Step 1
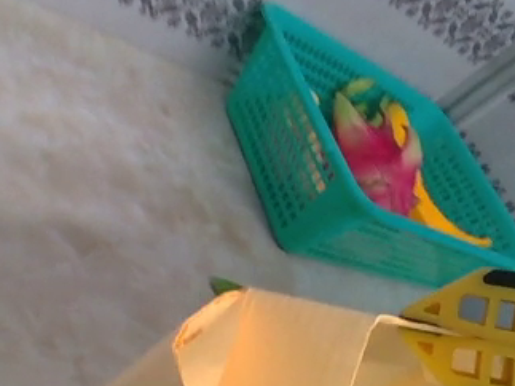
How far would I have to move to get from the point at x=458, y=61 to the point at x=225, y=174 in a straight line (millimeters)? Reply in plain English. The point at x=458, y=61 and the point at x=225, y=174 are 392 millimetres apart.
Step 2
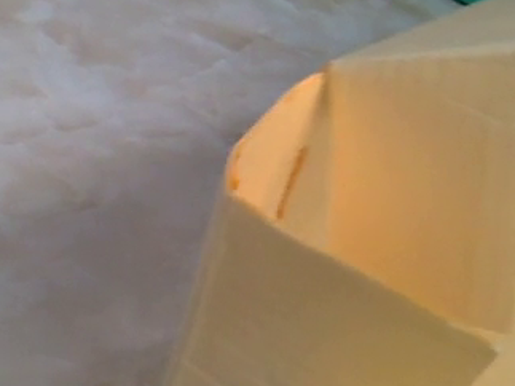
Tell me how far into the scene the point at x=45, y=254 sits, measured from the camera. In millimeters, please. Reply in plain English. Along the camera's viewing axis, the point at x=45, y=254 is 204 millimetres out.
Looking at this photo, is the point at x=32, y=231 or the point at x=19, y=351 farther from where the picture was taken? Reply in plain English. In terms of distance to the camera, between the point at x=32, y=231 and the point at x=19, y=351 the larger belongs to the point at x=32, y=231.
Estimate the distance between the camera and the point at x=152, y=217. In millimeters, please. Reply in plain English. The distance between the camera and the point at x=152, y=217 comes out to 234 millimetres.
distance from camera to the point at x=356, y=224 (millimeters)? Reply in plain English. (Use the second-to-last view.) The camera sees the point at x=356, y=224 at a depth of 523 millimetres.
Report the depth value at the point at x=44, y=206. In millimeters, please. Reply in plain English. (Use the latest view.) The point at x=44, y=206 appears at a camera distance of 219 millimetres.
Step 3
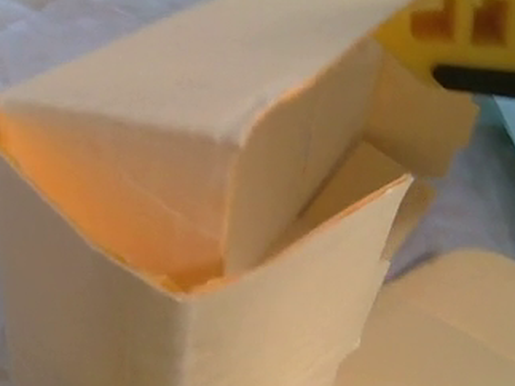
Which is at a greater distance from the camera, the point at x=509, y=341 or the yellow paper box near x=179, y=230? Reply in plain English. Of the point at x=509, y=341 and the yellow paper box near x=179, y=230, the one with the larger depth is the point at x=509, y=341.
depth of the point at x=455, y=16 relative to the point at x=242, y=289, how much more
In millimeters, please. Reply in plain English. Seen from the camera, the point at x=455, y=16 lies further off than the point at x=242, y=289 by about 78 millimetres.
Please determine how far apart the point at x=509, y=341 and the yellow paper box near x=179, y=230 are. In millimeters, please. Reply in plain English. A straight line from the point at x=509, y=341 to the yellow paper box near x=179, y=230 would be 199 millimetres long.
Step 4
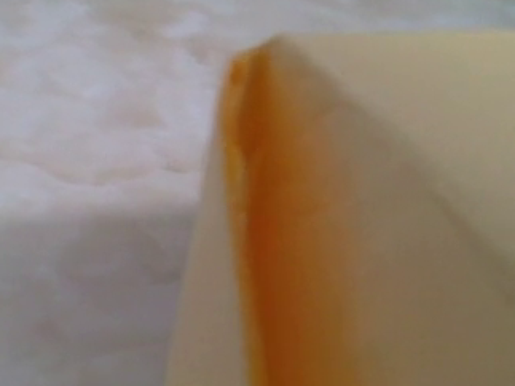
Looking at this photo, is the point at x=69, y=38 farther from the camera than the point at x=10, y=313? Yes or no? Yes
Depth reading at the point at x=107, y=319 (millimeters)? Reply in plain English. Looking through the camera, the point at x=107, y=319 is about 156 millimetres away.
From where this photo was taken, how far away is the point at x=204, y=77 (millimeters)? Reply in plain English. The z-distance from the camera to the point at x=204, y=77 is 242 millimetres.
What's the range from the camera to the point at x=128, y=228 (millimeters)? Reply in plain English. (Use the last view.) From where the picture was taken, the point at x=128, y=228 is about 180 millimetres away.
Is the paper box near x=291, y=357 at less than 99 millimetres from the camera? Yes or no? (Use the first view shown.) No
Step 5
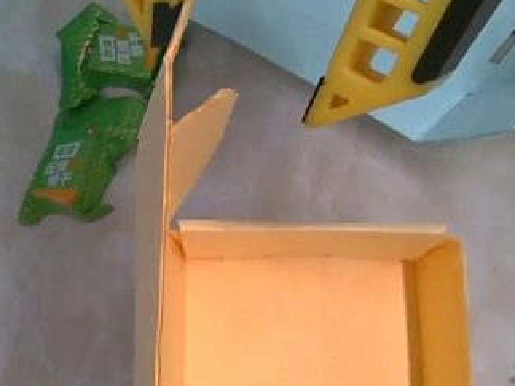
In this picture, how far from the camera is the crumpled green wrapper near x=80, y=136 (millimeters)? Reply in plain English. The image puts the crumpled green wrapper near x=80, y=136 at a depth of 336 millimetres.
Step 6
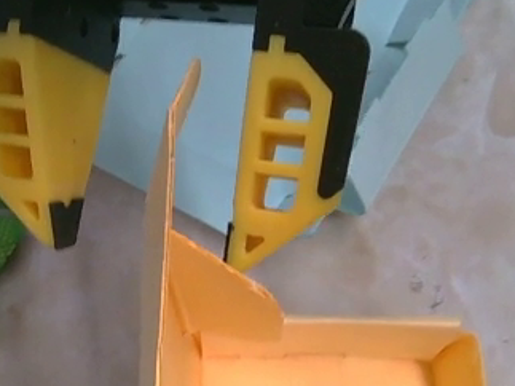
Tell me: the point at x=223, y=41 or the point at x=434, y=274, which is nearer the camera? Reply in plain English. Looking at the point at x=223, y=41 and the point at x=434, y=274, what sits nearer the lens is the point at x=434, y=274.
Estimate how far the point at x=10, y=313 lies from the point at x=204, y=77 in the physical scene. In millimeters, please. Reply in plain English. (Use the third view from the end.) In the real scene, the point at x=204, y=77 and the point at x=10, y=313 are separated by 124 millimetres, point to point.
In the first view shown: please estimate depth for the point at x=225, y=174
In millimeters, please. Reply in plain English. The point at x=225, y=174 is at a depth of 589 millimetres.
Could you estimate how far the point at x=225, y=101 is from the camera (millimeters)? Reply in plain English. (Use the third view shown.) Relative to the camera, the point at x=225, y=101 sits at a depth of 77 millimetres.
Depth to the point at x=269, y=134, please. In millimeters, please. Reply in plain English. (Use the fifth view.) The point at x=269, y=134 is at a depth of 331 millimetres.
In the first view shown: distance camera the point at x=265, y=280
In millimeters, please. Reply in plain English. The distance between the camera and the point at x=265, y=280 comes out to 531 millimetres.
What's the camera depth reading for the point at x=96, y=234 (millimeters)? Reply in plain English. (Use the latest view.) The distance from the camera to the point at x=96, y=234 is 353 millimetres.
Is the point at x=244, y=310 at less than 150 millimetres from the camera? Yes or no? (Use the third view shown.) Yes
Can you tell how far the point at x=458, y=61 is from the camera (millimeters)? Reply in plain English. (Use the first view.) The distance between the camera and the point at x=458, y=61 comes out to 830 millimetres.
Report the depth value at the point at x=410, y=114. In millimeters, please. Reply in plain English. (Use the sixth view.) Measured from the camera, the point at x=410, y=114 is 309 millimetres away.
